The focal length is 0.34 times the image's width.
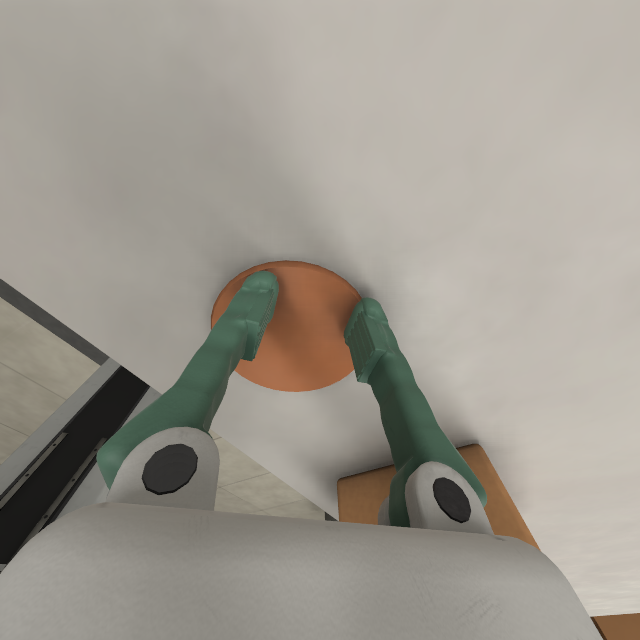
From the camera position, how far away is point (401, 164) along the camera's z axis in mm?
106

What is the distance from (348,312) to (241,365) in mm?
81

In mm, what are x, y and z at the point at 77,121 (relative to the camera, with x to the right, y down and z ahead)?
(-95, -78, 97)

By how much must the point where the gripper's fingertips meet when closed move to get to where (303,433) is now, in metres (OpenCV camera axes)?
(-0.011, 0.107, 0.084)

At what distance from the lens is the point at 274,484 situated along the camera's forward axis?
2.15m

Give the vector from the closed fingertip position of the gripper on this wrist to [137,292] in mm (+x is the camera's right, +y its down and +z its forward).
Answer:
(-100, -10, 3)

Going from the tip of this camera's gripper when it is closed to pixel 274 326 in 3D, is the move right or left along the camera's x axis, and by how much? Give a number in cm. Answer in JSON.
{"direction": "left", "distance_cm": 2.3}

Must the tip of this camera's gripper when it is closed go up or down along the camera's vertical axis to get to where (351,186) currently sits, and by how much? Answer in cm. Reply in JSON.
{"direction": "up", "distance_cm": 5.4}

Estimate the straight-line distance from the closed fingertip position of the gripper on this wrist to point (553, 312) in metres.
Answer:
0.15

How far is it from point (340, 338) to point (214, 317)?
0.08 meters

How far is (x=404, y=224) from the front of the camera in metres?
0.12

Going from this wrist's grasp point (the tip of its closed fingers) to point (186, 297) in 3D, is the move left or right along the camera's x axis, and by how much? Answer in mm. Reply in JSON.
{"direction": "left", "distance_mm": 73}

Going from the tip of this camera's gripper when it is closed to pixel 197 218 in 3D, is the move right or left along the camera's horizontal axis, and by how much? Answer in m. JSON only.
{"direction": "left", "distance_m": 0.055}

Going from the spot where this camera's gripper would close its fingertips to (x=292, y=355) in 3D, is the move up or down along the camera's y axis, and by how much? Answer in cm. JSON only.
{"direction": "down", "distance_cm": 2.9}

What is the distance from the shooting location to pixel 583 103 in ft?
0.31

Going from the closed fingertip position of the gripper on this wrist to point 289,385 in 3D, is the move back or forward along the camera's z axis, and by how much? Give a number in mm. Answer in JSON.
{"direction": "forward", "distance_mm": 40}

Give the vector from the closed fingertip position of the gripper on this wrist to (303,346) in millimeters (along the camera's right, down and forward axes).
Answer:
(-7, 22, 20)

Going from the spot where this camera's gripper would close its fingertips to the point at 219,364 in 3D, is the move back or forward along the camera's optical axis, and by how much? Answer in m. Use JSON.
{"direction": "back", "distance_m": 0.060}

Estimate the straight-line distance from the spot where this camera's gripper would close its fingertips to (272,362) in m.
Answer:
0.05

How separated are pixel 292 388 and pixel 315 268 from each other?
3.66 inches
